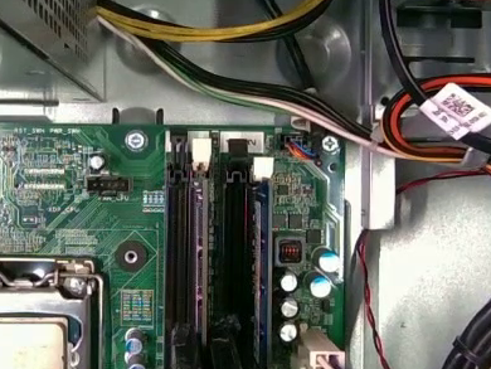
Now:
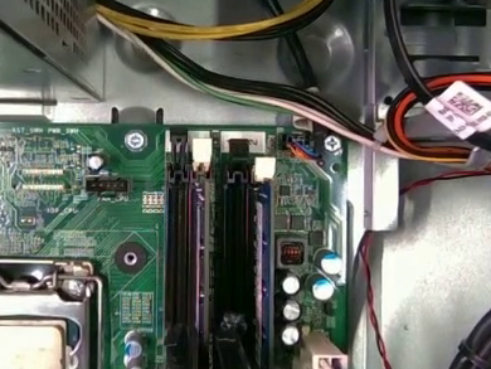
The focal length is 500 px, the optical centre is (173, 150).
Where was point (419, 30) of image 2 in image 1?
[416, 32]
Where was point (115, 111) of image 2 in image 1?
[115, 111]
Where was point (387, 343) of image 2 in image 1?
[384, 340]
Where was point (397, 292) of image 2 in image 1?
[394, 290]
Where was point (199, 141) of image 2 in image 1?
[199, 141]
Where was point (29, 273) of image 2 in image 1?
[31, 272]
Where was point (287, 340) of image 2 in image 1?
[285, 337]
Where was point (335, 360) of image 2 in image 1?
[332, 357]
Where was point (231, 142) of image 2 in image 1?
[230, 142]
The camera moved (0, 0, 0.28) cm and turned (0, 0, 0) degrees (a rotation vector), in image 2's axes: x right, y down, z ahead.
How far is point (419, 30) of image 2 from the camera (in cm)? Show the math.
Match in image 1: (416, 32)
Lens distortion: small
Corrected for the turn = (416, 32) rotated by (0, 0, 0) degrees = (416, 32)
Parallax in x = 416 - 419 = -3 px, too small to triangulate
Depth by eye: about 19.0 cm
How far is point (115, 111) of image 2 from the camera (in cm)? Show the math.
Match in image 1: (115, 111)
Lens distortion: small
Corrected for the turn = (115, 111) rotated by (0, 0, 0) degrees = (115, 111)
Parallax in x = 115 - 115 = 0 px, too small to triangulate
Depth by eye: about 19.2 cm
